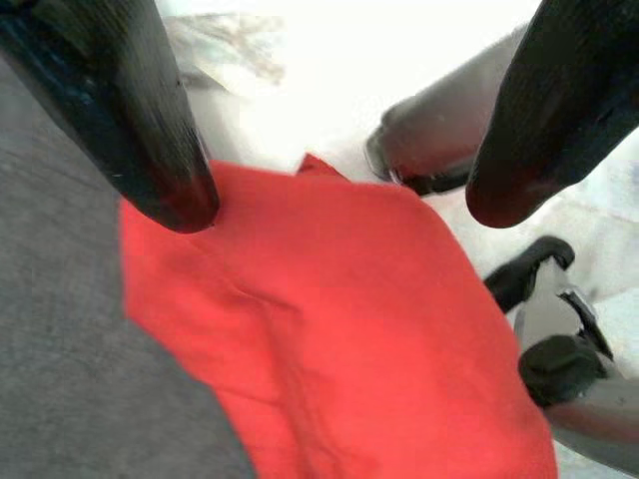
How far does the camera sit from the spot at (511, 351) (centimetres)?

13.3 centimetres

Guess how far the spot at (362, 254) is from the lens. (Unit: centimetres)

11.1 centimetres

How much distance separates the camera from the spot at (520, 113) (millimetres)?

71 millimetres

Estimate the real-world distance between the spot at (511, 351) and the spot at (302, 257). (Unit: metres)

0.082 metres

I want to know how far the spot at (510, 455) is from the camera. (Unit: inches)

4.6 inches

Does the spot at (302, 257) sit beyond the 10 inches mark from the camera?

no

